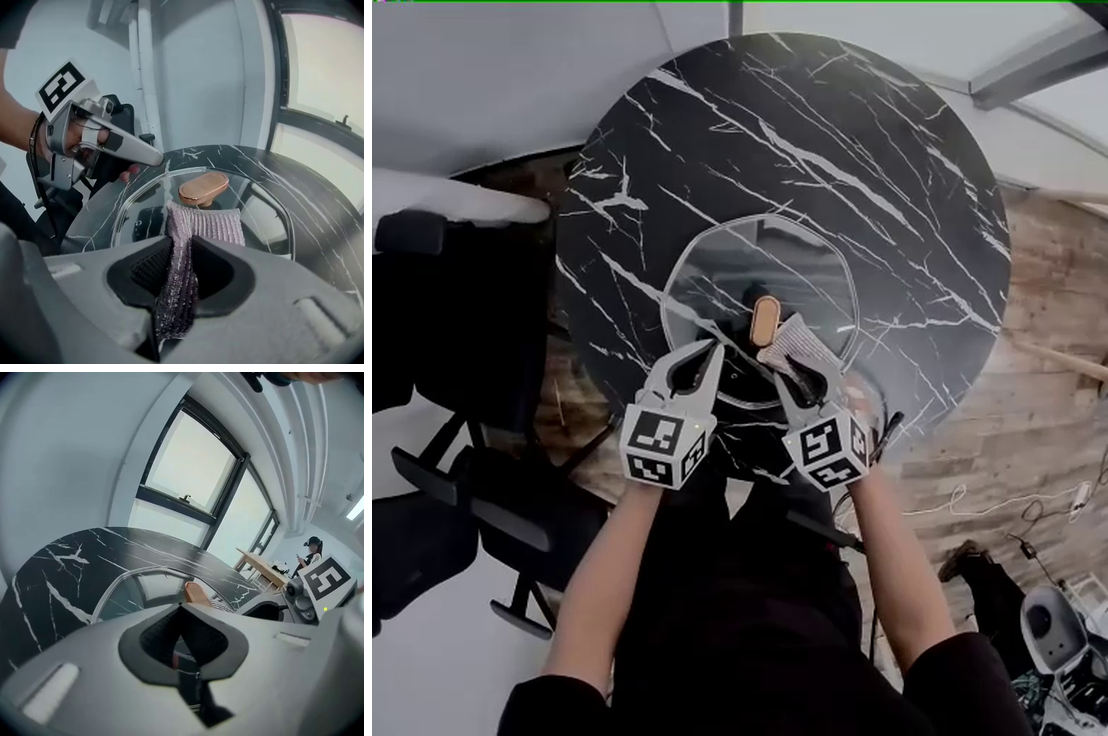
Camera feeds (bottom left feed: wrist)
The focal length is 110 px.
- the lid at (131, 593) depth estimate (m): 0.19
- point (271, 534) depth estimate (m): 2.51
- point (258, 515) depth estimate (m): 1.65
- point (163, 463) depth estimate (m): 0.66
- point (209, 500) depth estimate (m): 1.06
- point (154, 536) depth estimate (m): 0.51
